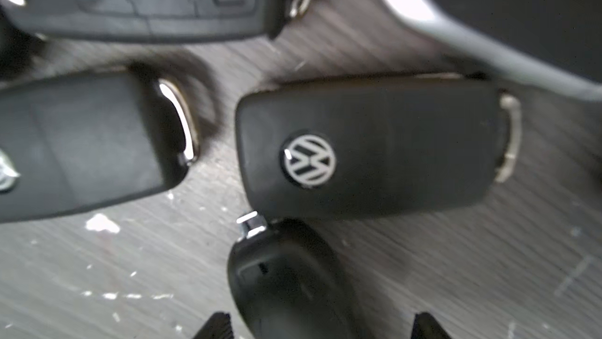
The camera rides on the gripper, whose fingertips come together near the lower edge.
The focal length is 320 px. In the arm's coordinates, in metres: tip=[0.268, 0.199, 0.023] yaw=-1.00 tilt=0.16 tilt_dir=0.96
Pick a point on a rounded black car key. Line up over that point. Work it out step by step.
Rounded black car key: at (307, 331)
Spot straight below the gripper: (333, 326)
Gap right in the image ≈ -0.007 m
Gap up in the image ≈ 0.004 m
Image right, in the arm's axes = (cos(yaw), sin(yaw)) = (cos(-1.00), sin(-1.00)) = (0.540, -0.841)
Image up, in the arm's axes = (-sin(yaw), cos(yaw)) = (0.841, 0.540)
Move = gap right * image right + gap up * image up = -0.007 * (0.540, -0.841) + 0.004 * (0.841, 0.540) = (0.000, 0.008) m
Target = tip + move = (0.268, 0.199) + (0.000, 0.008) = (0.268, 0.207) m
Distance to move = sqrt(0.000^2 + 0.008^2) = 0.008 m
Lined up already (within 0.02 m)? 0.008 < 0.02, so yes
